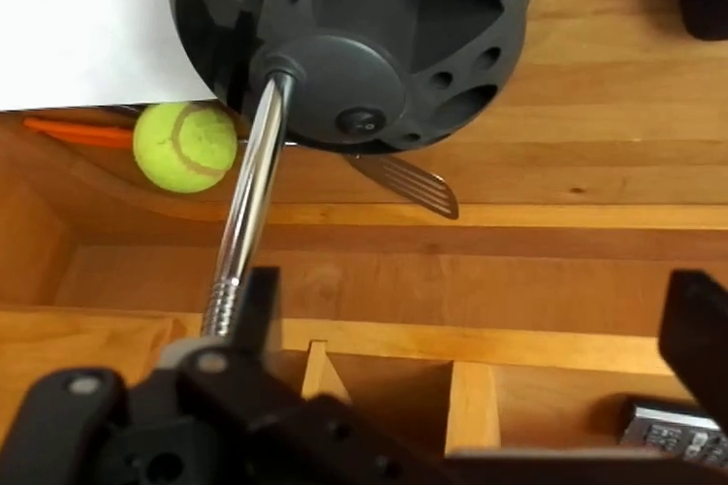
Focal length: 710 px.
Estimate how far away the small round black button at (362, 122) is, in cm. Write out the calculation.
Physical size ≈ 2.2 cm
Edge pixels: (335, 122), (385, 122)
Apparent size = 385 - 335 = 50 px
Depth = focal length * physical size / apparent size = 710 * 2.2 / 50 = 31.2 cm
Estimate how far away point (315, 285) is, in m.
0.551
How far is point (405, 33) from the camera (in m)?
0.302
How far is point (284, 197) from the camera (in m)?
0.543
